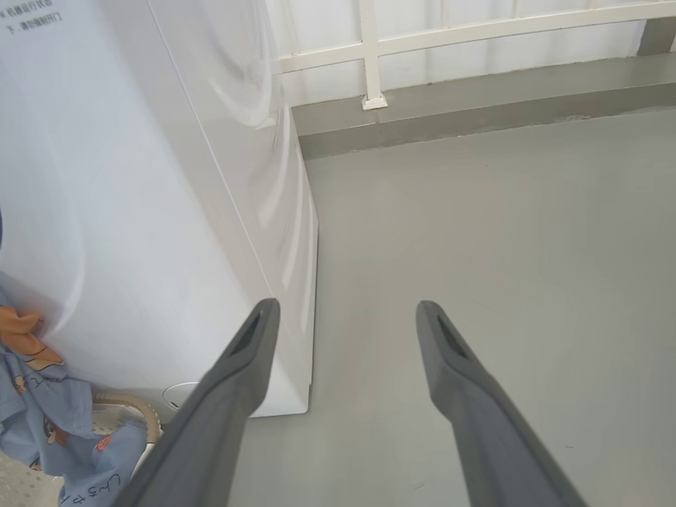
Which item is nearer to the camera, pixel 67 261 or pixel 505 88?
pixel 67 261

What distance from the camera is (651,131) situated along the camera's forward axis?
2.684ft

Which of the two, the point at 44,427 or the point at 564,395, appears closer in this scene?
the point at 44,427

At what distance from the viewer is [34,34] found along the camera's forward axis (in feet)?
0.500

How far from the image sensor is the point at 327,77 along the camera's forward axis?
98.7 centimetres

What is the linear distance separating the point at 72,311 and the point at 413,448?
14.98 inches

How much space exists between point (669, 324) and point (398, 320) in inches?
14.46

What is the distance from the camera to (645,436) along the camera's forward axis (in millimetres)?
372

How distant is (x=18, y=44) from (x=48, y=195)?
0.355 ft

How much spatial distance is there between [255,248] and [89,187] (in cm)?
13.6

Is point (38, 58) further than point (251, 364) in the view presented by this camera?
Yes

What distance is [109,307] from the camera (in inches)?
11.29

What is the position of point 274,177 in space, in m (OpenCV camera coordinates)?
(-0.076, -0.090, 0.415)

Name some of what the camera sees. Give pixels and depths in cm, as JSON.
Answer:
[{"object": "washing machine", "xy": [118, 211], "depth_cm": 22.2}]

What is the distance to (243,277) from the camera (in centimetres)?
28.1

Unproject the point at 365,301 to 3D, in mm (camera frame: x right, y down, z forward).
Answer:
(46, 82, 583)

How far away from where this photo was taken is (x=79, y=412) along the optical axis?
344mm

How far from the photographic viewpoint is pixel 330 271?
0.648 m
